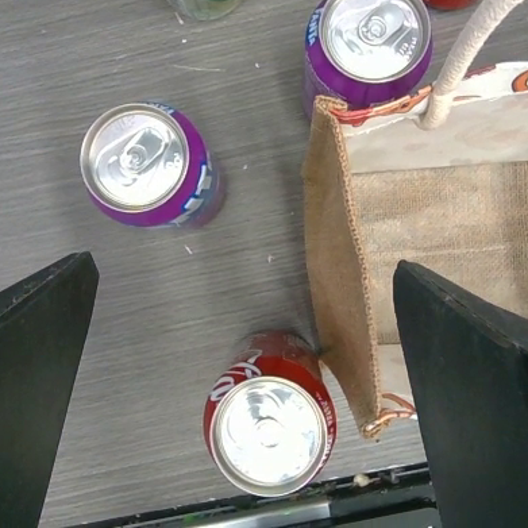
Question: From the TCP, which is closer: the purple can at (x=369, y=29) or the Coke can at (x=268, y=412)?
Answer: The Coke can

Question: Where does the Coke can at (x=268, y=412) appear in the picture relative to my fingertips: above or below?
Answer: Below

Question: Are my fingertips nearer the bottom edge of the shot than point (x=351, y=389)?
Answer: No

